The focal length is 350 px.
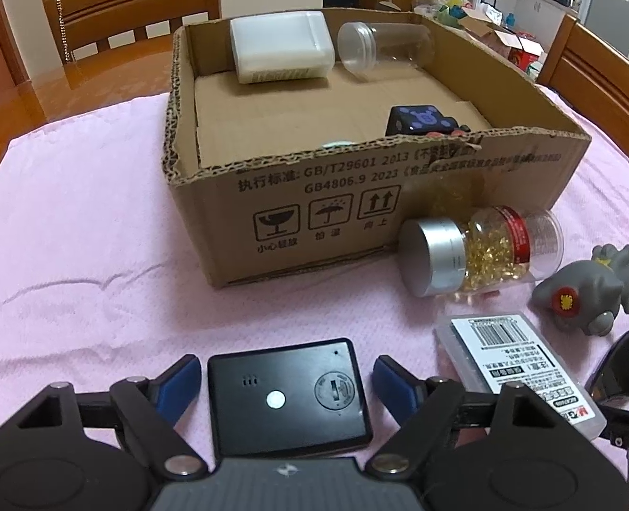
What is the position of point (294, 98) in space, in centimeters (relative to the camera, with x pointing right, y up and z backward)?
(-1.5, 13.1, -27.2)

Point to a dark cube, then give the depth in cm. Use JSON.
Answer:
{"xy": [421, 119], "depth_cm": 20.8}

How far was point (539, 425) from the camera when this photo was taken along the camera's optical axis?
0.072 m

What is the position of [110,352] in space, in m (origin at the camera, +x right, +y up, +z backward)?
(-0.102, -0.048, -0.150)

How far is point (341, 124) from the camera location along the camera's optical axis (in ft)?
0.818

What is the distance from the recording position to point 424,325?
171mm

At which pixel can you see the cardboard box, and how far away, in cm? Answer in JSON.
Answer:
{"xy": [338, 225], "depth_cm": 16.4}

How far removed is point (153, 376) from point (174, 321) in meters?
0.031

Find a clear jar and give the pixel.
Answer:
(385, 48)

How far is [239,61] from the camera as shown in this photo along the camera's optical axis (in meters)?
0.254

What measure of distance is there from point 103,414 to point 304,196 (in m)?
0.108

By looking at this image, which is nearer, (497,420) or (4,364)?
(497,420)

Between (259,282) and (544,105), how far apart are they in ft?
0.768

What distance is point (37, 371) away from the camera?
138 mm

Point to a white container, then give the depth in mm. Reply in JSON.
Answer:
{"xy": [281, 48], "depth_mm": 257}

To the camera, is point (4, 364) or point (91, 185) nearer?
point (4, 364)

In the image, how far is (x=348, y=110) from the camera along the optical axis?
10.39 inches

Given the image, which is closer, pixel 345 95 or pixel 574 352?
pixel 574 352

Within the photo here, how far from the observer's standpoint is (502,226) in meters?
0.158

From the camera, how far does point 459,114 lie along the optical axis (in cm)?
27.0

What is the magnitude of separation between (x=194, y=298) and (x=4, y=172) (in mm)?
272

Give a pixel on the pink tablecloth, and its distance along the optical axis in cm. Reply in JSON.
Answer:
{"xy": [69, 263], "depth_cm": 18.0}
